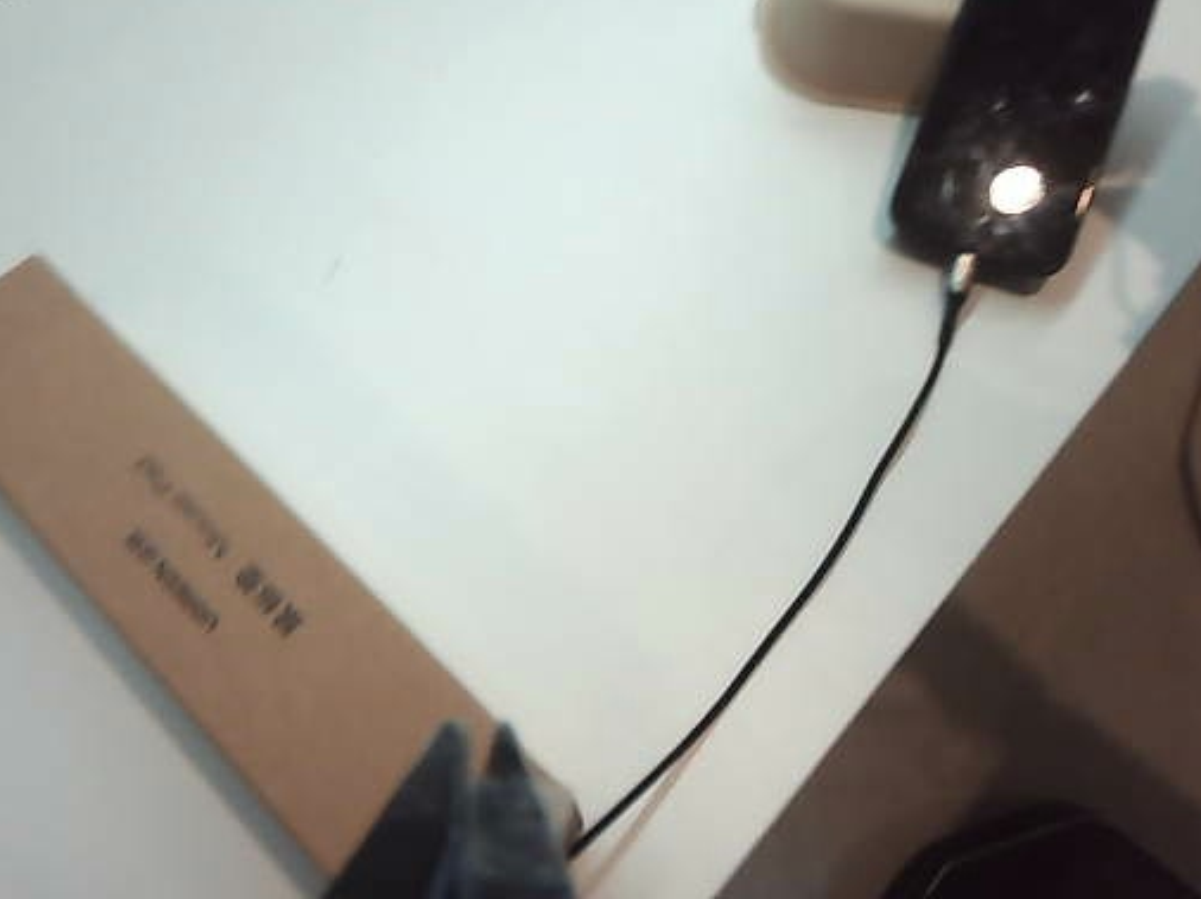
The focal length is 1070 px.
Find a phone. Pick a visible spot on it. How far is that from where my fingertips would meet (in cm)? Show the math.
Where the fingertips would meet: pixel (477, 764), depth ≈ 9.5 cm
Phone: pixel (1045, 43), depth ≈ 49.8 cm
Forward = object depth − fingertip depth = 49.8 − 9.5 = 40.3 cm
Right of the fingertips ≈ 22.2 cm
Down from the fingertips ≈ -17.1 cm
Straight-line distance = √(forward² + right² + down²) = √(40.3² + 22.2² + (-17.1)²) = 49.1 cm
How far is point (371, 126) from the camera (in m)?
0.543
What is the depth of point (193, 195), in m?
0.520
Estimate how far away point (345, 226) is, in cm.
51.3
